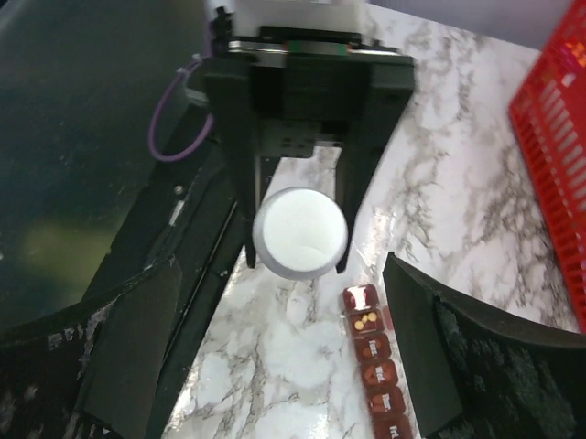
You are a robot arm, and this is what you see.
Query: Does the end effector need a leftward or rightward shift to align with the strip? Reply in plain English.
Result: To reach the strip, the hand has to go right.
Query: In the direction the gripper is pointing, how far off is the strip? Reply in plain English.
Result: The fingertips would draw level with the strip after a forward move of 50mm.
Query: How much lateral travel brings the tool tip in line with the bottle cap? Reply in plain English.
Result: Relative to the jaws, the side-to-side position of the bottle cap is 9mm to the right.
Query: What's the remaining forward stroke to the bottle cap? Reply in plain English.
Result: In the pointing direction, the distance still to close between the jaws and the bottle cap is 22mm.
